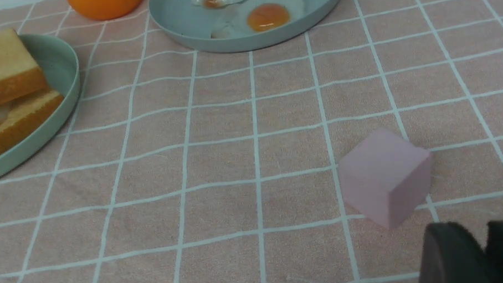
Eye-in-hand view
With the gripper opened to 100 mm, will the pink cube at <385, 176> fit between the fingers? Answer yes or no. Yes.
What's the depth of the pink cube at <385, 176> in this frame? 25 cm.
